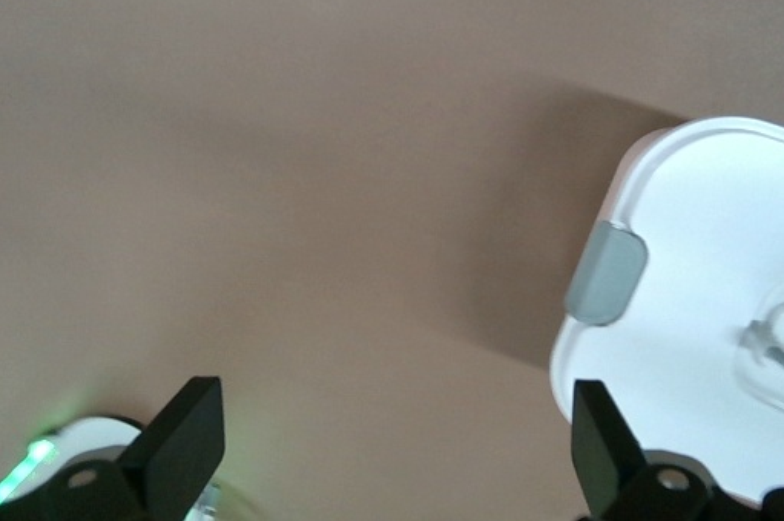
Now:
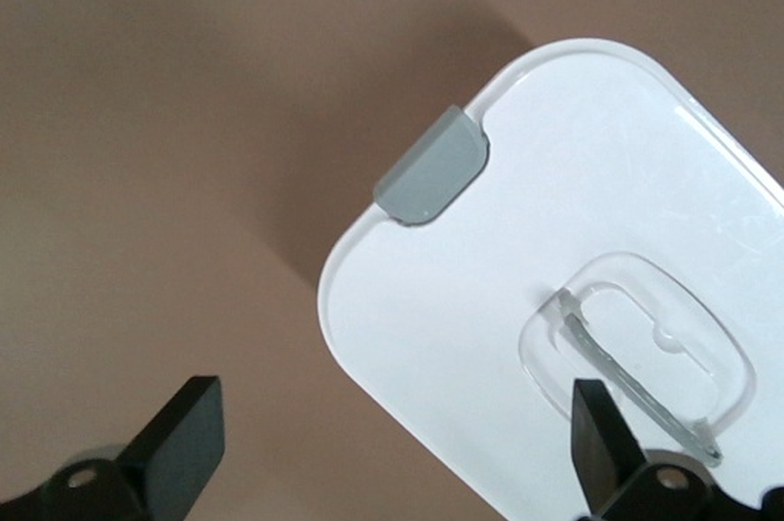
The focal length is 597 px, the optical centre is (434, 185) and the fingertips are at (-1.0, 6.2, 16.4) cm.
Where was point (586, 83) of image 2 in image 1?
[708, 162]
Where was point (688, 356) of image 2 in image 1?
out of view
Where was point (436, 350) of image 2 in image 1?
[667, 404]
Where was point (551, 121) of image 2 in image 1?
[688, 203]
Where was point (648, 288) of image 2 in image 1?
out of view
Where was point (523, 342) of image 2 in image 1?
[737, 373]
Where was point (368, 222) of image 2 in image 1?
[573, 333]
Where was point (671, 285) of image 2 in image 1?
out of view
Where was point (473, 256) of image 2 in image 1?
[667, 326]
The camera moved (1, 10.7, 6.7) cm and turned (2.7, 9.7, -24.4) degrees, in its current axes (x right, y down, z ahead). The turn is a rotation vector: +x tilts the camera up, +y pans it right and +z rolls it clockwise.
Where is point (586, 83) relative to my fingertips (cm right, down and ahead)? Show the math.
In image 1: (708, 162)
Lens distortion: small
With the camera's turn undone = (708, 162) rotated by (-2.7, -9.7, 24.4) degrees = (577, 278)
Disparity in y = 278 − 83 = 195 px
Pixels from centre = 278 − 185 = 93 px
Depth = (focal length × move down − pixels from centre × move ahead) / disparity = (597 × 10.7 − 93 × 6.7) / 195 = (6387.9 − 623.1) / 195 = 5764.8 / 195 = 29.6 cm
Right of the camera = (x − centre x) × depth / focal length = (586 − 434) × 29.6 / 597 = 7.5 cm
Down from the camera = (y − centre y) × depth / focal length = (83 − 185) × 29.6 / 597 = -5.1 cm
From the fingertips = (right, down, depth) − fingertips = (7.5, -5.1, 29.6) − (-1.0, 6.2, 16.4) = (8.5, -11.3, 13.2) cm
Between the fingers? no
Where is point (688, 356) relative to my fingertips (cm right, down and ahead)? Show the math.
In image 1: out of view, so can't triangulate
Depth ≈ 32.1 cm
Right of the camera ≈ 13.8 cm
Down from the camera ≈ 9.3 cm
From the fingertips = (right, down, depth) − fingertips = (13.8, 9.3, 32.1) − (-1.0, 6.2, 16.4) = (14.8, 3.1, 15.7) cm
Between the fingers? no
